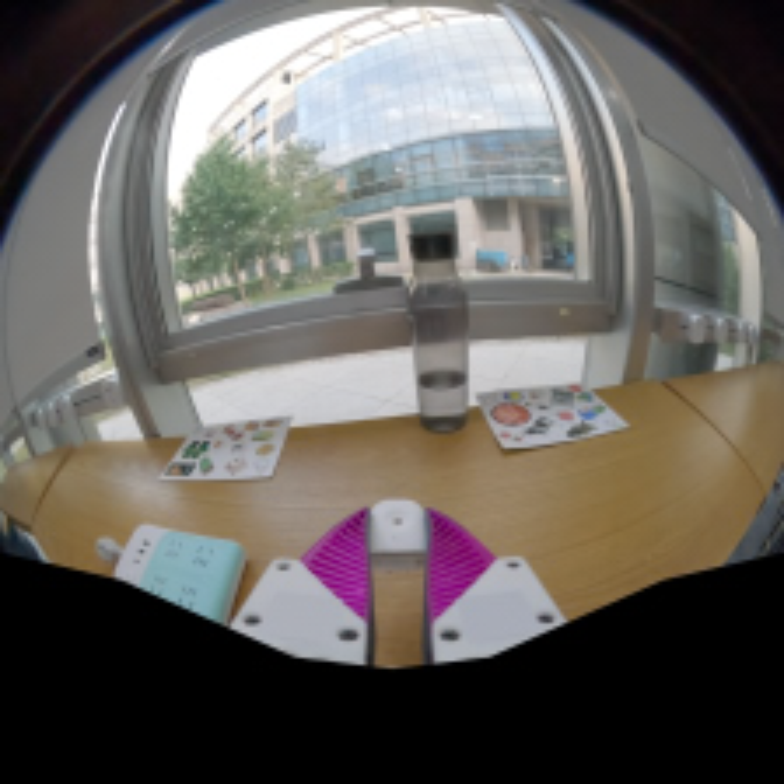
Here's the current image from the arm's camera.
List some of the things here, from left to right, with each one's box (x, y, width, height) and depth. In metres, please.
1. turquoise white power strip: [116, 525, 129, 98]; 0.188 m
2. sticker sheet: [161, 416, 129, 64]; 0.409 m
3. clear water bottle: [410, 234, 59, 200]; 0.336 m
4. sticker sheet: [476, 385, 154, 63]; 0.401 m

